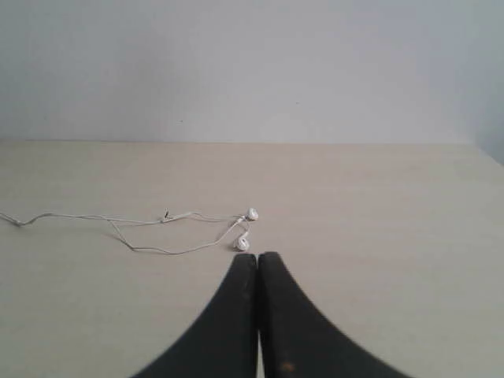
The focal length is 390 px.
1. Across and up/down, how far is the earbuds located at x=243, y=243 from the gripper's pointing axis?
left 0.7 centimetres / down 16.3 centimetres
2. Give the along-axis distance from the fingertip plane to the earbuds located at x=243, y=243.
29.8 centimetres
